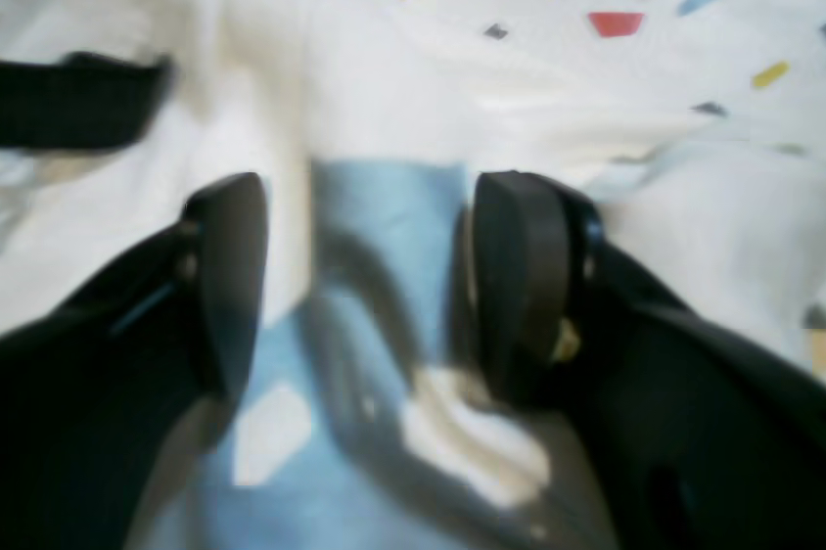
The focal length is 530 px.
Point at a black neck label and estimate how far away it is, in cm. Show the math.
Location: (50, 102)
Endpoints: (52, 150), (53, 64)
Apparent span = sqrt((53 - 52)**2 + (150 - 64)**2) = 86 px
True span ~ 2.6 cm
Depth = focal length * true span / apparent span = 530 * 2.6 / 86 = 16.0 cm
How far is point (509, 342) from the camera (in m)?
0.088
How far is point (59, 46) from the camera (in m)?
0.178
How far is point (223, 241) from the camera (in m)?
0.093
